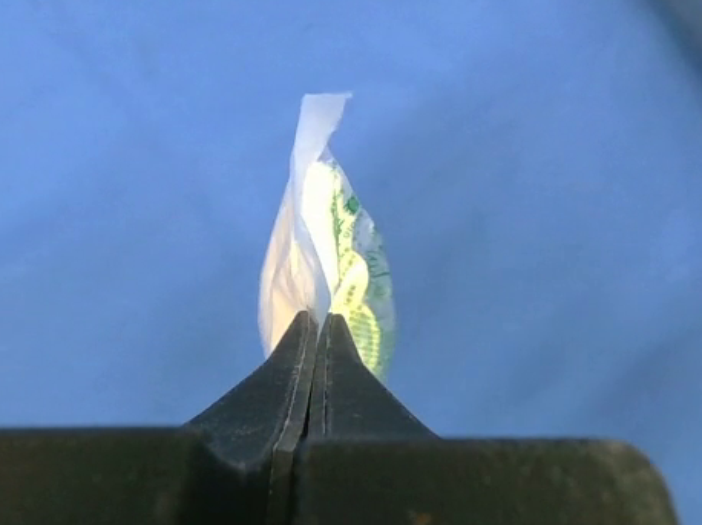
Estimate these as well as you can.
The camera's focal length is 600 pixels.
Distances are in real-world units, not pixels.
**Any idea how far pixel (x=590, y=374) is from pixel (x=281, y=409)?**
30.7 cm

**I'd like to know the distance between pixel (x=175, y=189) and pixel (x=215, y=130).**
3.7 cm

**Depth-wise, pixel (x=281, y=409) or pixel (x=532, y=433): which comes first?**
Pixel (x=281, y=409)

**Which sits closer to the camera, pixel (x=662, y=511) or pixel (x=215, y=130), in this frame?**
Pixel (x=662, y=511)

